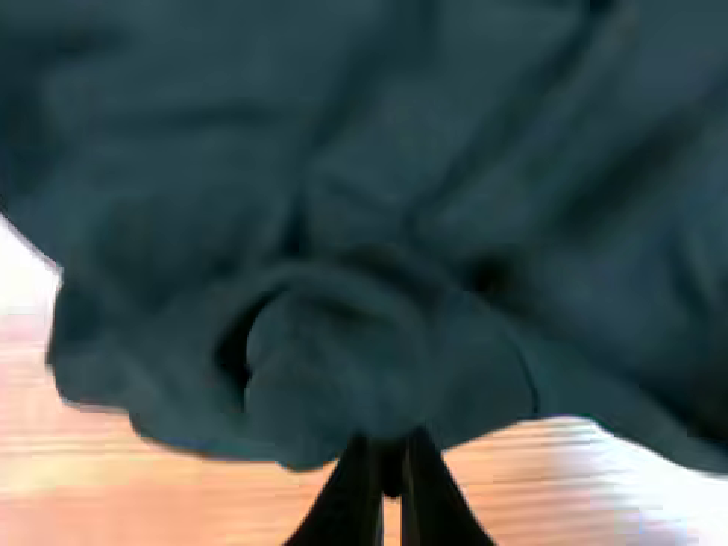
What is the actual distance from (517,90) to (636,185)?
62 millimetres

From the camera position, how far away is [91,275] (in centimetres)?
18.3

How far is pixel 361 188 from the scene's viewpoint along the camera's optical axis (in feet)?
0.61

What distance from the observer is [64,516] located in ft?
0.73

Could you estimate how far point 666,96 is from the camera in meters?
0.18

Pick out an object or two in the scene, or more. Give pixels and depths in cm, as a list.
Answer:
- cloth [411, 228]: 19.1 cm

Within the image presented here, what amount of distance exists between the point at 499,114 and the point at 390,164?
1.81 inches

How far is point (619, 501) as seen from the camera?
9.61 inches

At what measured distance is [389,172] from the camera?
0.18 meters

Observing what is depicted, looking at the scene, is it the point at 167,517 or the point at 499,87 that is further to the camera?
the point at 167,517

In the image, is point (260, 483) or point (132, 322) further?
point (260, 483)

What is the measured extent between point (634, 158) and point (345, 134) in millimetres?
115

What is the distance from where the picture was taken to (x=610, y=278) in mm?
194

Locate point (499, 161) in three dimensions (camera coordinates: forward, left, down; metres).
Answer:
(0.187, -0.053, -0.043)

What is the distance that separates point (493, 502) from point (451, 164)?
0.17 m

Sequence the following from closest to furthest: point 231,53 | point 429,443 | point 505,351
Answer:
point 429,443 < point 231,53 < point 505,351

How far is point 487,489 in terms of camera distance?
23.6cm

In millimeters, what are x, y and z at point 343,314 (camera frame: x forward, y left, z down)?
(185, 7, 16)
